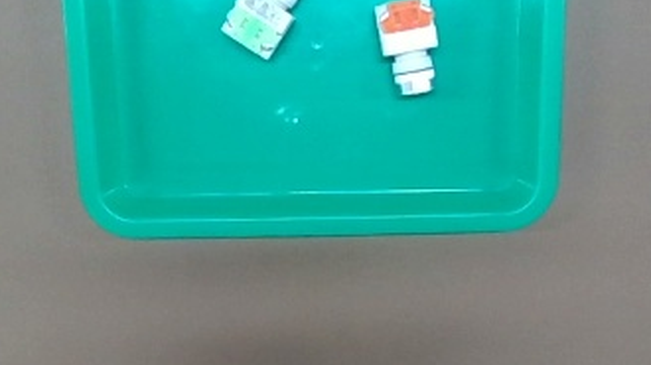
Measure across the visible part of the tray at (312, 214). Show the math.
Real size ≈ 33.2 cm
Opposite edges: (66, 34), (565, 34)
Apparent size = 565 - 66 = 499 px
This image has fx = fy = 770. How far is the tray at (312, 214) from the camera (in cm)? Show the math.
Distance from the camera = focal length · real size / apparent size = 770 · 33.2 / 499 = 51.2 cm
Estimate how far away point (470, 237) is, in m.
0.57
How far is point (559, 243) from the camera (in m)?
0.57
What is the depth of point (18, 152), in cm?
54.6
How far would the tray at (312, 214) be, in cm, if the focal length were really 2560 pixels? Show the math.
Distance from the camera = focal length · real size / apparent size = 2560 · 33.2 / 499 = 170.3 cm
